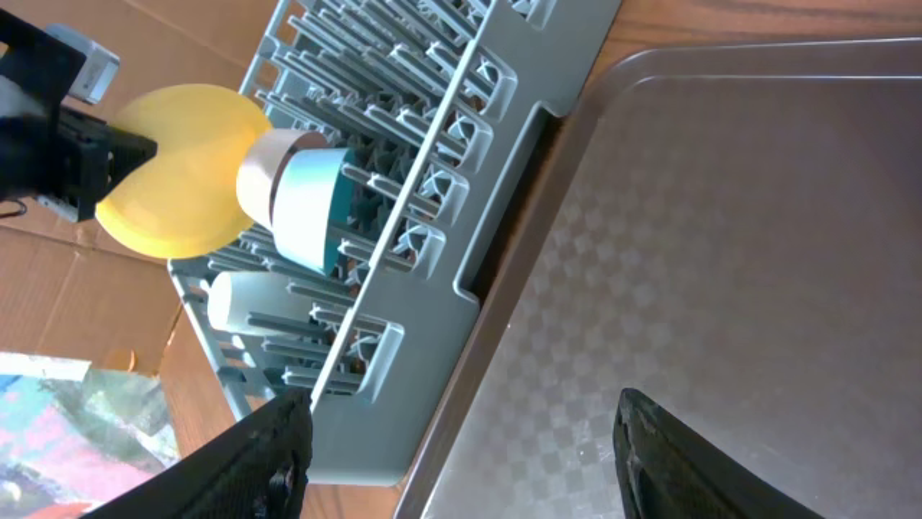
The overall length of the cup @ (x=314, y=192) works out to 10.2 cm.
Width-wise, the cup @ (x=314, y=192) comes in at 6.1 cm.
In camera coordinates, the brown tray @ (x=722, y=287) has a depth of 24.4 cm.
